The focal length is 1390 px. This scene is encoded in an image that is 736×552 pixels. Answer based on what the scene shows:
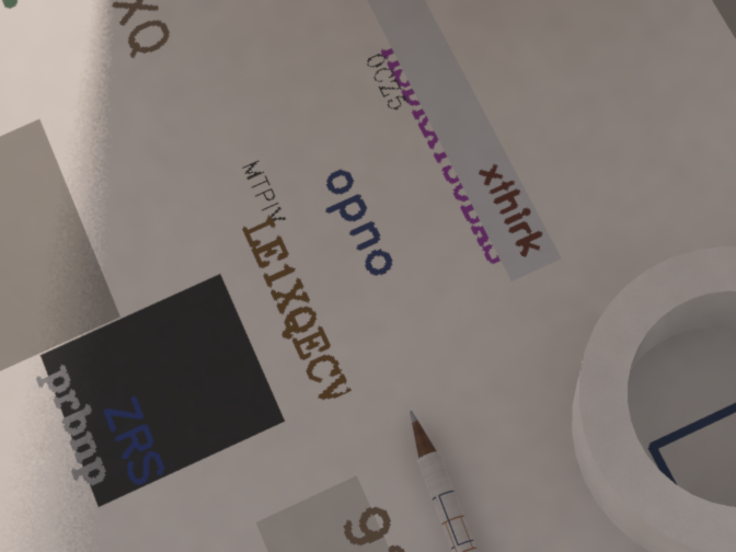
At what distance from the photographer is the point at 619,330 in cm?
48.5

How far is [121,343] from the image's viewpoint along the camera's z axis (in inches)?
21.65

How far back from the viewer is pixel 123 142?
57.7cm

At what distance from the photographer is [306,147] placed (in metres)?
0.569

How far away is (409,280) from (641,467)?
126 mm

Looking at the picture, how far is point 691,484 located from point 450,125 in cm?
17.2

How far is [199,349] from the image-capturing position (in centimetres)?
54.6

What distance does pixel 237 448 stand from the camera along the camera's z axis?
53.3 centimetres

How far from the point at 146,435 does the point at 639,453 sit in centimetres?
19.0

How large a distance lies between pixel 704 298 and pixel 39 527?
26.3cm

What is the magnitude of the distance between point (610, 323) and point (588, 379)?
0.022 metres

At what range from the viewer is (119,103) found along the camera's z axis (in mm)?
583

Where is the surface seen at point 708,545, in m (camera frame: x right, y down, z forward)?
(0.113, 0.090, 0.460)

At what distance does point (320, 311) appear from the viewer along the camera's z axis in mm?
547

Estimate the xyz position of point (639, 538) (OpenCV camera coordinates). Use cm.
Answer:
(9.7, 9.4, 49.7)

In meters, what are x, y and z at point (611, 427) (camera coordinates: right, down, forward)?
(0.084, 0.052, 0.475)

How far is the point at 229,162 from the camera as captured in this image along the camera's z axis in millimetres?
570
